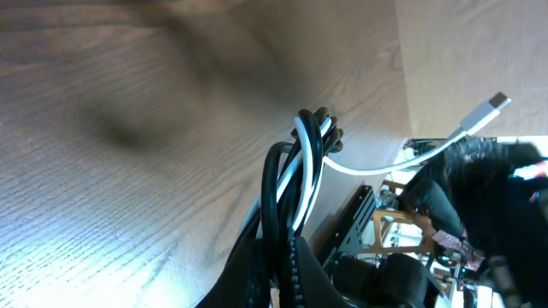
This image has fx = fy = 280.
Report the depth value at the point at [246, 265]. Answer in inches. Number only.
2.8
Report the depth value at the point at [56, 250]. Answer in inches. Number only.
7.8
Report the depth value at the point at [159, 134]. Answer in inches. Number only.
10.0
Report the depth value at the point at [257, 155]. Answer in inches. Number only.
13.9
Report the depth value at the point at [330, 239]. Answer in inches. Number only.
19.5
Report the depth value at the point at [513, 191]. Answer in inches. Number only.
8.5
